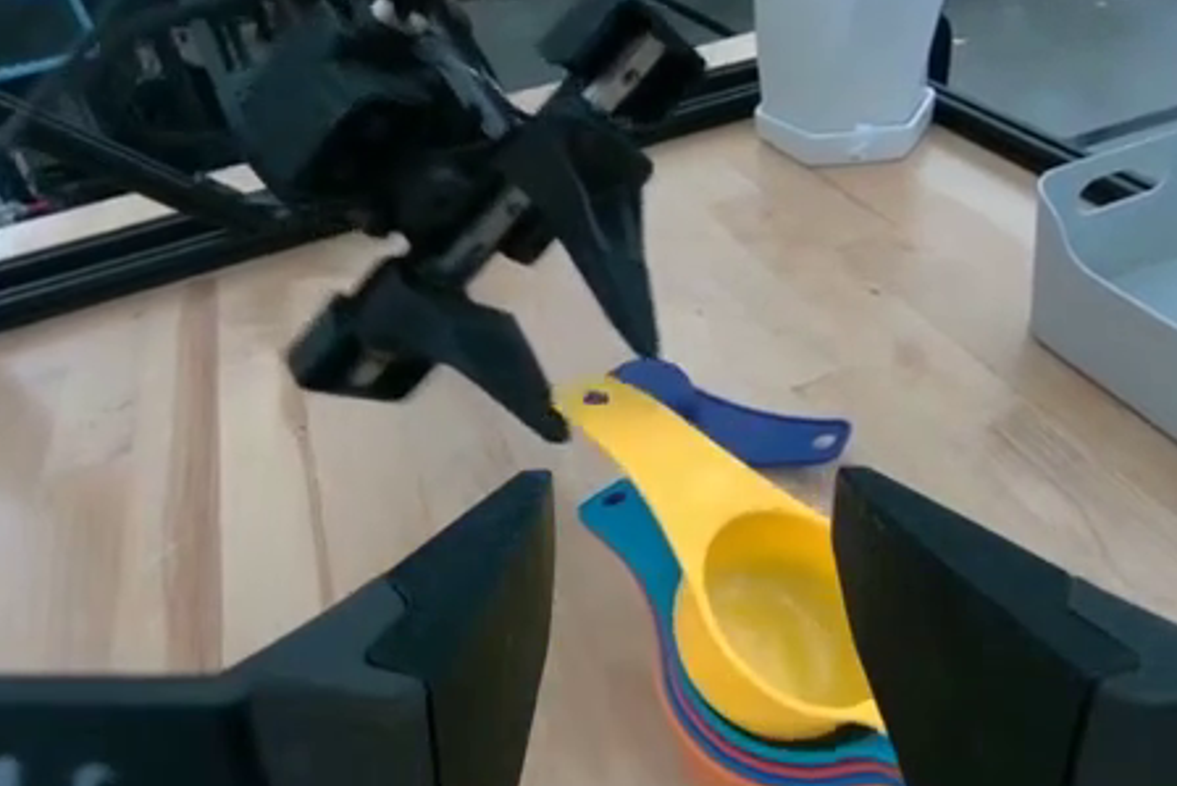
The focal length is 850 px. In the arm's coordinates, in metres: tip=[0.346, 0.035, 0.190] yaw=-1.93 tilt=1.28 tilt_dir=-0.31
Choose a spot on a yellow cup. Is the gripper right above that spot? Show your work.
Yellow cup: at (765, 642)
Where the gripper would land: below the image
Offset right in the image ≈ 0.012 m
Offset up in the image ≈ 0.072 m
Image right, in the arm's axes = (cos(yaw), sin(yaw)) = (cos(-1.93), sin(-1.93)) = (-0.352, -0.936)
Image up, in the arm's axes = (-sin(yaw), cos(yaw)) = (0.936, -0.352)
Move = offset right × image right + offset up × image up = 0.012 × (-0.352, -0.936) + 0.072 × (0.936, -0.352) = (0.063, -0.037) m
Target = tip + move = (0.346, 0.035) + (0.063, -0.037) = (0.409, -0.002) m
Distance to move = √(0.063² + (-0.037)²) = 0.073 m
Lined up (within 0.02 m)? 0.073 ≥ 0.02, so no
